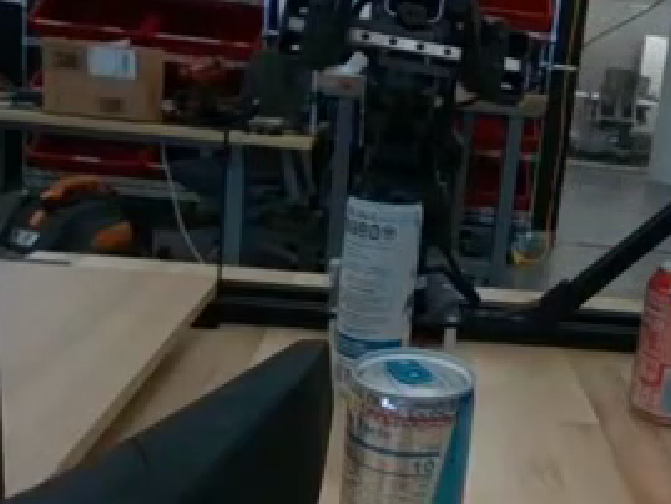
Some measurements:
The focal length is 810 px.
Question: I'm checking: the spot at <243, 116> further than 7.1 meters from the camera? (yes/no)
Answer: no

Question: I'm checking: the spot at <500, 310> further than 0.39 meters from the camera? (yes/no)
Answer: yes

Question: I'm checking: the spot at <81, 170> further than 6 meters from the camera? (yes/no)
Answer: no

Question: I'm checking: the spot at <617, 76> further than 2 meters from the camera? (yes/no)
Answer: yes

Question: I'm checking: the spot at <8, 288> further than 0.3 meters from the camera? (yes/no)
Answer: yes

Question: I'm checking: the spot at <535, 203> further than 2 meters from the camera? (yes/no)
Answer: yes

